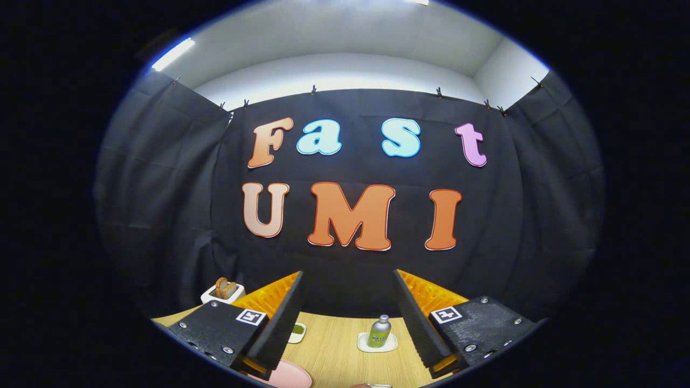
Between the surface at (412, 104) and the small bottle located at (379, 331), the distance is 1096 millimetres.
The distance between the lens and the surface at (355, 126) is 767 millimetres.
The distance of the surface at (310, 220) from the surface at (260, 229) is about 280 millimetres.
Relative to the camera, the small bottle located at (379, 331) sits at a depth of 364 millimetres.
The surface at (310, 220) sits 758 millimetres from the camera.
The surface at (277, 201) lies at roughly 787 millimetres from the camera.
The distance from the camera to the surface at (314, 208) is 760 millimetres.
